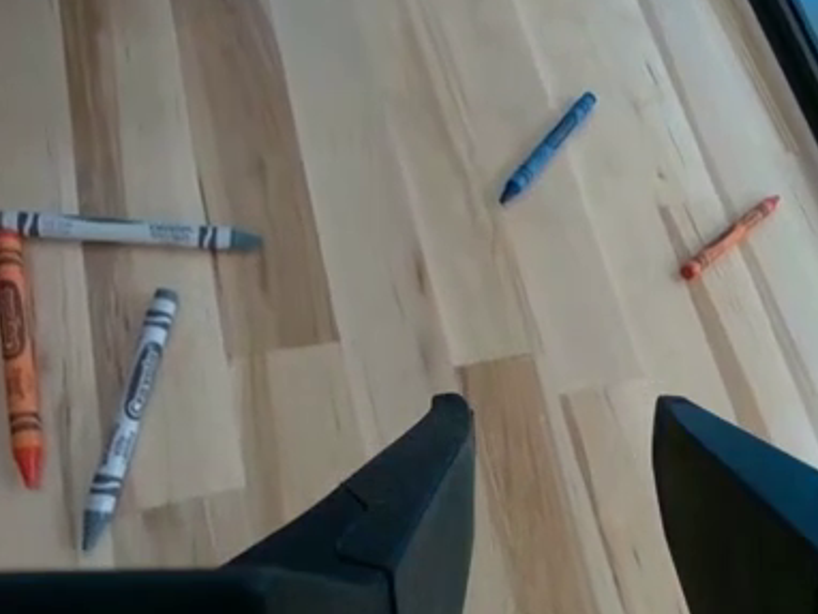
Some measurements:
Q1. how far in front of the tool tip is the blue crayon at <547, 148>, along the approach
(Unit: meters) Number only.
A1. 0.264

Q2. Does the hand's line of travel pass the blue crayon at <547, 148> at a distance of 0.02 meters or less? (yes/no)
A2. Yes.

